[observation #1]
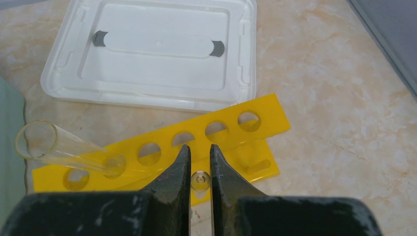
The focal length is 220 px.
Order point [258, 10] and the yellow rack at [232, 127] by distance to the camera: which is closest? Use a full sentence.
Between point [258, 10] and the yellow rack at [232, 127], the one that comes first in depth is the yellow rack at [232, 127].
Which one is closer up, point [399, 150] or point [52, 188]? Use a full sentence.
Of point [399, 150] and point [52, 188], nearest the camera position is point [52, 188].
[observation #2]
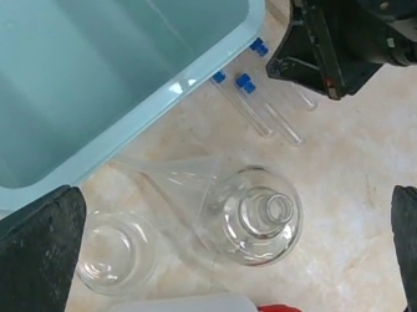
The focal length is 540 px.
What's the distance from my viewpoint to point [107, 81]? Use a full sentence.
The range from the camera to point [107, 81] is 0.451 m.
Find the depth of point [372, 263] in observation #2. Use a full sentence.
Along the camera's viewing axis, point [372, 263] in observation #2 is 0.487 m out.
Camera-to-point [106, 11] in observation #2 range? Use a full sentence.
The camera is separated from point [106, 11] in observation #2 by 0.462 m.
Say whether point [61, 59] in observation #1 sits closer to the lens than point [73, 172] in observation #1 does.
no
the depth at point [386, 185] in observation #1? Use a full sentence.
The estimated depth of point [386, 185] in observation #1 from the camera is 0.273 m.
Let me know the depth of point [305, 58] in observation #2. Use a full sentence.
The camera sees point [305, 58] in observation #2 at a depth of 0.422 m.
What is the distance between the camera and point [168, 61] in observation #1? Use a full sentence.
Measured from the camera, point [168, 61] in observation #1 is 0.323 m away.
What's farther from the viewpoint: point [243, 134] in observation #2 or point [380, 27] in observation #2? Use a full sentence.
Looking at point [243, 134] in observation #2 and point [380, 27] in observation #2, the one further back is point [243, 134] in observation #2.
